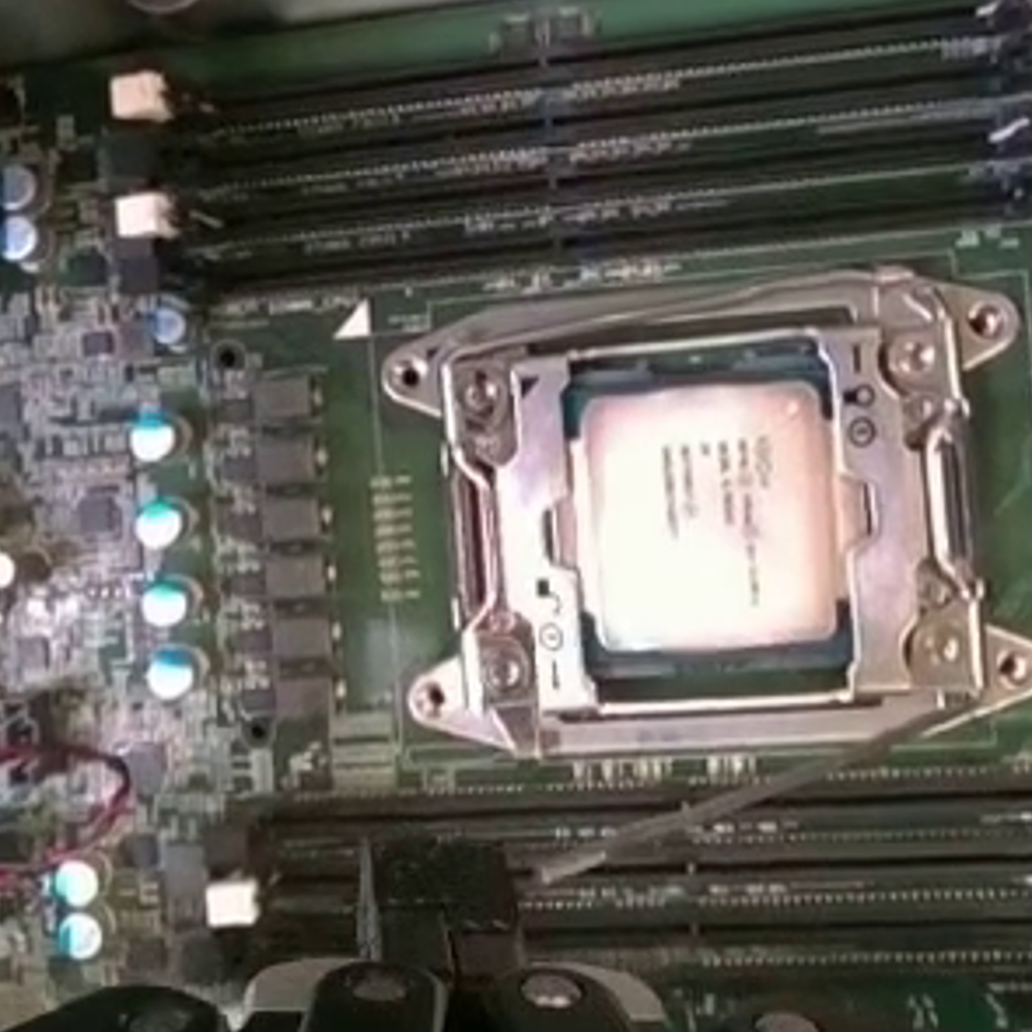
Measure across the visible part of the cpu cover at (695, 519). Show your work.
True span ≈ 8.2 cm
Endpoints: (452, 541), (964, 496)
Span in pixels = √((964 − 452)² + (541 − 496)²) = 514 px
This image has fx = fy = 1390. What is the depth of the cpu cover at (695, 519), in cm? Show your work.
Depth = focal length × true span ÷ span in pixels = 1390 × 8.2 ÷ 514 = 22.2 cm
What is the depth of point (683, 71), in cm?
22.9
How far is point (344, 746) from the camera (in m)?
0.24
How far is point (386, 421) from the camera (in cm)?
24.0
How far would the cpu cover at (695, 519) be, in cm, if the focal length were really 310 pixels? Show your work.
Depth = focal length × true span ÷ span in pixels = 310 × 8.2 ÷ 514 = 4.9 cm
